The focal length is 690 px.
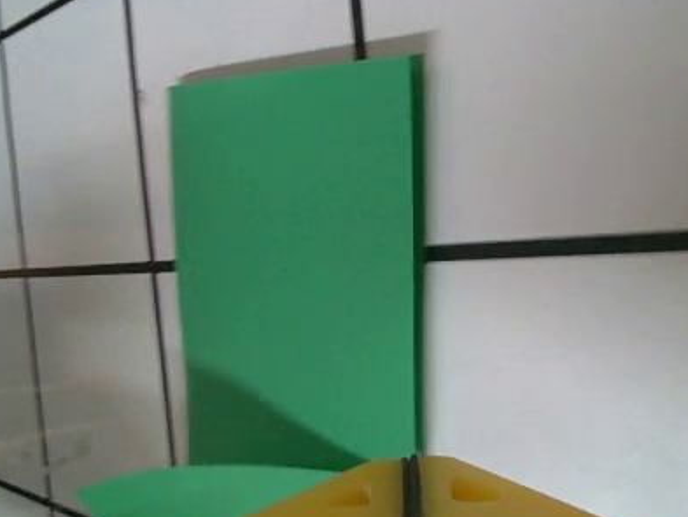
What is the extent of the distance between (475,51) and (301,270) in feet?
0.244

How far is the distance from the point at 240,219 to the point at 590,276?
0.347 ft

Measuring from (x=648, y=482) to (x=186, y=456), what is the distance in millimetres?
155

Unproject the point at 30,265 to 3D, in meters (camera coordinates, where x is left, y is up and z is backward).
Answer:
(0.131, -0.003, -0.301)

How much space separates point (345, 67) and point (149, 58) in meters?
0.087

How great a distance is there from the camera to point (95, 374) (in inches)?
10.66

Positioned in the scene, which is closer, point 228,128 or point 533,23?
point 533,23

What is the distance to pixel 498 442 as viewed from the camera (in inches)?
5.89

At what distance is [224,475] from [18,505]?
0.189 metres

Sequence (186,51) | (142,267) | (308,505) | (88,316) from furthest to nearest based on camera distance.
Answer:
(88,316) → (142,267) → (186,51) → (308,505)

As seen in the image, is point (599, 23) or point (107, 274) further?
point (107, 274)

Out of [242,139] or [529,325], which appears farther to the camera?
[242,139]

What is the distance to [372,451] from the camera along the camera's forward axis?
17.4 cm

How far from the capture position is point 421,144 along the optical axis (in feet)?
0.511

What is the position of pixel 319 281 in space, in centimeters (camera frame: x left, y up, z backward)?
(0.6, -0.6, -18.2)

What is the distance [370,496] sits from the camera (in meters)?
0.079

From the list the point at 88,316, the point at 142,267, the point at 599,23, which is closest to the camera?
the point at 599,23

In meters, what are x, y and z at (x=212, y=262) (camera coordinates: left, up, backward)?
(0.039, -0.001, -0.213)

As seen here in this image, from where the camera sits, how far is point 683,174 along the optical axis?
11.7cm

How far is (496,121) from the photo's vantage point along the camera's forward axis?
14.2 centimetres

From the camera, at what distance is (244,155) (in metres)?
0.198

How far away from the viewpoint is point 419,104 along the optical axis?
0.155m

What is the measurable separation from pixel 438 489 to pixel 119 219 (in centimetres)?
19.5
